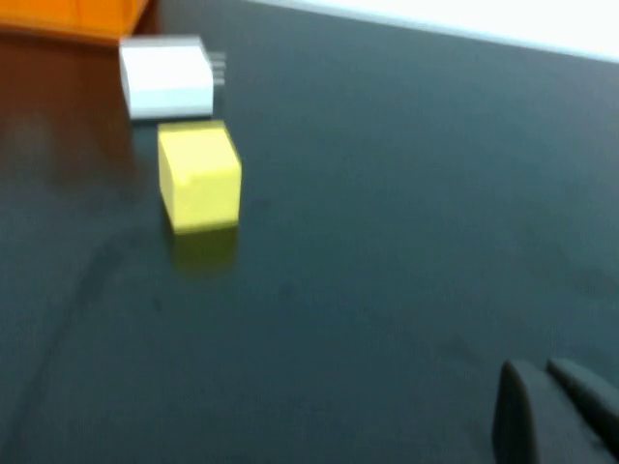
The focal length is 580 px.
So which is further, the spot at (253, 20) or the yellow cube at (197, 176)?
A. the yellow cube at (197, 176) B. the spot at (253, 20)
B
